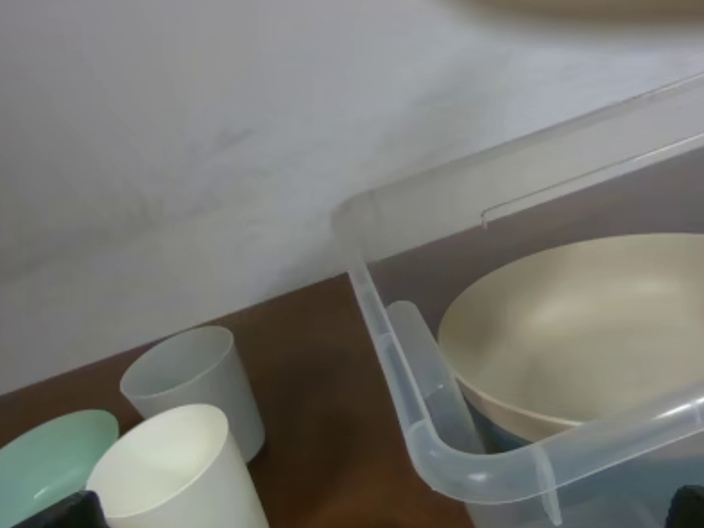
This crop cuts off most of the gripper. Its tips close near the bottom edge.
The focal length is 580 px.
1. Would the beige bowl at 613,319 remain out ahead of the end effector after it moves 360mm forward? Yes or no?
no
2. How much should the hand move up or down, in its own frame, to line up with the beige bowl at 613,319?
94mm down
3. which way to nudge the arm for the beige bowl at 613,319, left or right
right
